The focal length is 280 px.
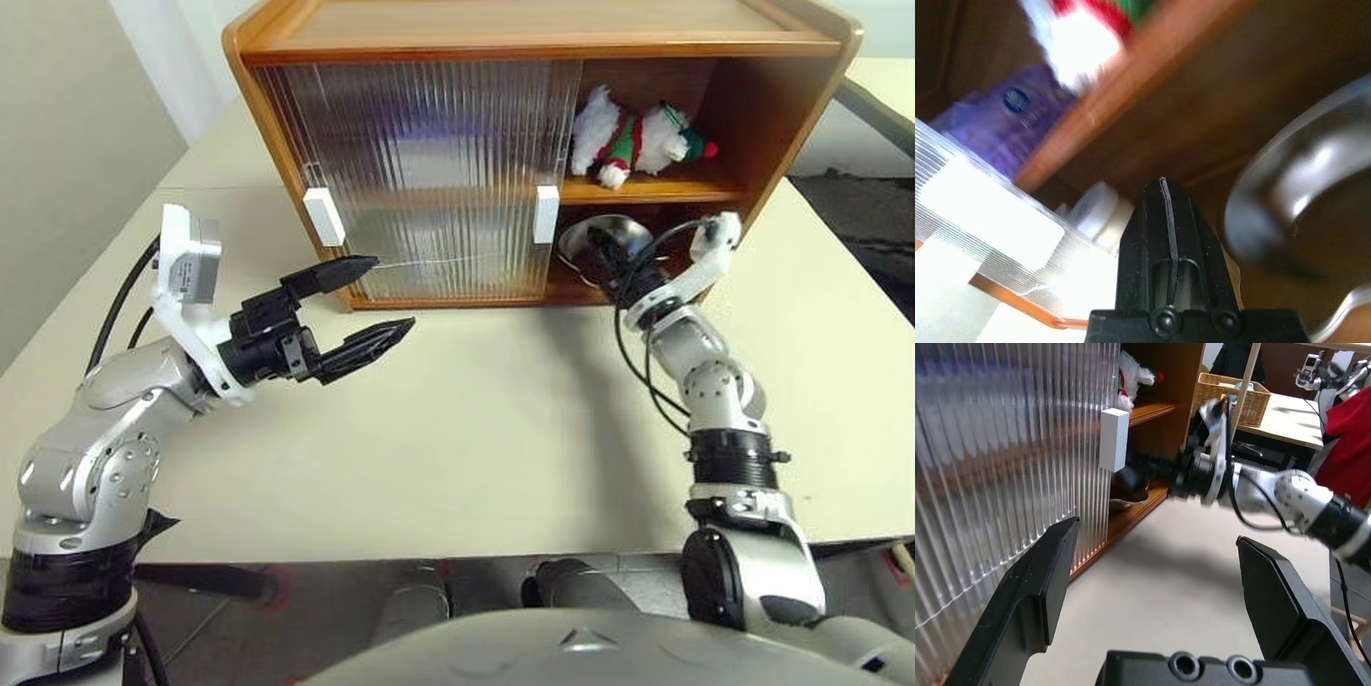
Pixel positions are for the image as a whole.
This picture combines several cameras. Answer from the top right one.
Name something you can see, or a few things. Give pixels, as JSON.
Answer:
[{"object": "white bottle", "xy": [1097, 210]}, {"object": "purple box", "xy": [1016, 115]}]

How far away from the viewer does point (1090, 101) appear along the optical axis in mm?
131

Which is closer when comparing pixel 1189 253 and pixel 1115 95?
pixel 1189 253

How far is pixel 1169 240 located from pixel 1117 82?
0.247 feet

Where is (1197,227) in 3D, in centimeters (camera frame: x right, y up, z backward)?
(1.7, -1.6, -8.1)

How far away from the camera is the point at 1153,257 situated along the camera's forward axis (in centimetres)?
7.2

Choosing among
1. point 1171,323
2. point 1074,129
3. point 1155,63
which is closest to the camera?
point 1171,323

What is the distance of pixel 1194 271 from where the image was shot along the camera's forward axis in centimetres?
7.0

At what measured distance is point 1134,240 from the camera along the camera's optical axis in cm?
7.9

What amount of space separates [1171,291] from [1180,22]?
89mm

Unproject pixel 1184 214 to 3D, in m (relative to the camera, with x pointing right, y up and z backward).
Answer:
(0.013, -0.013, -0.084)

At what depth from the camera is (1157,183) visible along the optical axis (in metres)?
0.100

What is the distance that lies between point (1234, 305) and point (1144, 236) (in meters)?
0.028

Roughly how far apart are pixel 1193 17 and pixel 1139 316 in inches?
3.76

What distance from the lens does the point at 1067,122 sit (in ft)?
0.475

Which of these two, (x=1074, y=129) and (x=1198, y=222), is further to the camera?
(x=1074, y=129)

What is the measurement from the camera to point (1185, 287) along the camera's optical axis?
7.1 cm

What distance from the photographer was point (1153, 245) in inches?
2.96
